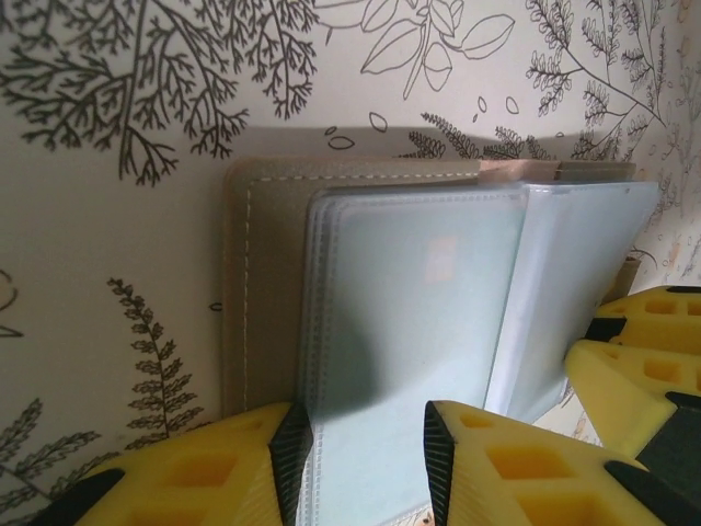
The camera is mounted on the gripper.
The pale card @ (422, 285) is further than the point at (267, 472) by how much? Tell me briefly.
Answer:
Around 29 mm deeper.
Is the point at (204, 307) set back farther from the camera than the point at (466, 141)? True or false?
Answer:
false
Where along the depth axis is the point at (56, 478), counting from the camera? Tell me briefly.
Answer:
69 mm or so.
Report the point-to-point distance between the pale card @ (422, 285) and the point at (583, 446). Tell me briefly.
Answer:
About 44 mm.
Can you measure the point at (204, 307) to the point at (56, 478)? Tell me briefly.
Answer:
~36 mm
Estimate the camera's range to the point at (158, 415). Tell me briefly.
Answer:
77 mm or so.
